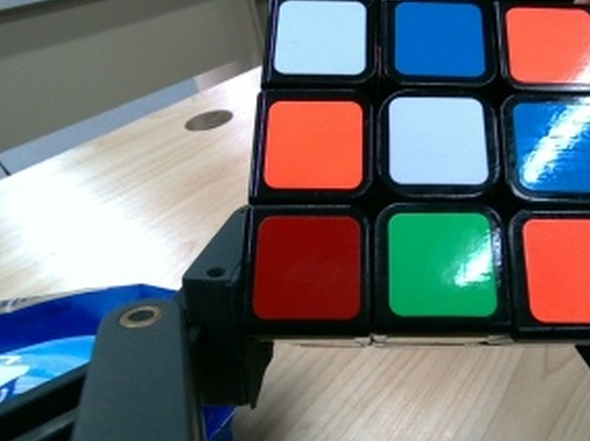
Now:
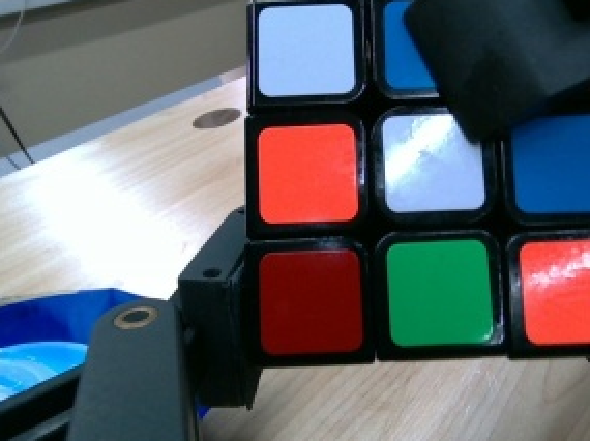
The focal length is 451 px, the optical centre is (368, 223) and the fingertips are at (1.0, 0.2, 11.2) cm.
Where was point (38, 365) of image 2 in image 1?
[76, 358]
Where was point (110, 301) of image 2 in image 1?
[141, 295]
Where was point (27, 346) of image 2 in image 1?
[62, 341]
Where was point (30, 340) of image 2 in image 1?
[64, 336]
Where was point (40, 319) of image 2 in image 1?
[72, 316]
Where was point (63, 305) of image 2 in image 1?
[95, 301]
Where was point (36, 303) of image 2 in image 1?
[67, 300]
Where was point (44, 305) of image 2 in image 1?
[75, 302]
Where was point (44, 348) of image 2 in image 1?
[80, 343]
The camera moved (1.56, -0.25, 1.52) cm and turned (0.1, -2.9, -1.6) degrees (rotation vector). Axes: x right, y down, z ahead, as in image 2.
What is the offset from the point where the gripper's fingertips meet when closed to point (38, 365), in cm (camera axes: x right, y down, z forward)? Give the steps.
Match in image 1: (76, 358)
Lens distortion: small
Corrected for the turn = (76, 358) rotated by (-0.1, 2.9, 1.6) degrees = (104, 347)
Shift in x = 104 - 38 = 66 px
Pixels from centre = 104 - 368 = -264 px
Depth = (focal length * move right - pixels from centre * move ahead) / shift = (451 * 1.56 - (-264) * 1.52) / 66 = (703.56 - (-401.28)) / 66 = 1104.84 / 66 = 16.7 cm
Right of the camera ≈ -12.4 cm
Down from the camera ≈ 5.3 cm
Offset = (right, down, depth) - fingertips = (-12.4, 5.3, 16.7) - (1.0, 0.2, 11.2) = (-13.4, 5.1, 5.5) cm
Between the fingers? no
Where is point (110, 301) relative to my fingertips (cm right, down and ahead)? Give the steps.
Match in image 1: (141, 295)
Lens distortion: small
Corrected for the turn = (141, 295) rotated by (-0.1, 2.9, 1.6) degrees = (167, 288)
Shift in x = 167 - 110 = 57 px
Pixels from centre = 167 - 368 = -201 px
Depth = (focal length * move right - pixels from centre * move ahead) / shift = (451 * 1.56 - (-201) * 1.52) / 57 = (703.56 - (-305.52)) / 57 = 1009.08 / 57 = 17.7 cm
Right of the camera = (x - centre x) * depth / focal length = (110 - 368) * 17.7 / 451 = -10.1 cm
Down from the camera = (y - centre y) * depth / focal length = (301 - 223) * 17.7 / 451 = 3.1 cm
Offset = (right, down, depth) - fingertips = (-10.1, 3.1, 17.7) - (1.0, 0.2, 11.2) = (-11.1, 2.9, 6.5) cm
Between the fingers? no
